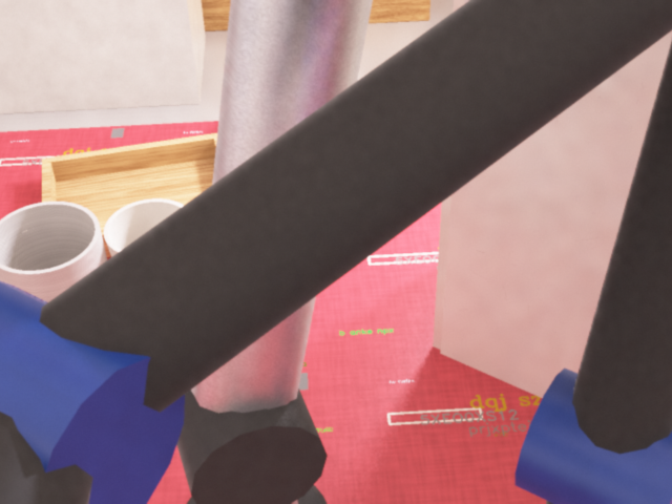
Question: Checking: how far is the spot at pixel <149, 148> from my camera right now?
[A] 266.1 cm
[B] 93.7 cm
[C] 55.6 cm
[D] 157.9 cm
Answer: B

Question: Checking: how far is the spot at pixel <236, 486> from the spot at pixel <279, 219>?
[A] 119.4 cm
[B] 55.9 cm
[C] 26.2 cm
[D] 255.0 cm
Answer: C

Question: Compare the depth of the spot at pixel <395, 286> and the spot at pixel <554, 20>; which is closer to the camera?
[A] the spot at pixel <554, 20>
[B] the spot at pixel <395, 286>
Answer: A

Question: Does the spot at pixel <236, 486> sit beyond the 100 cm mark from the camera?
[A] No
[B] Yes
Answer: A

Question: How far is the spot at pixel <161, 77> from me, looking through this camera?
[A] 647.2 cm
[B] 247.6 cm
[C] 153.1 cm
[D] 400.3 cm
Answer: B

Question: Length of the straight line joining the spot at pixel <161, 77> and the spot at pixel <554, 20>?
[A] 41.8 cm
[B] 73.2 cm
[C] 225.2 cm
[D] 128.4 cm
Answer: C

Question: the depth at the spot at pixel <25, 385>?
[A] 8.2 cm
[B] 15.0 cm
[C] 4.5 cm
[D] 27.5 cm
Answer: D

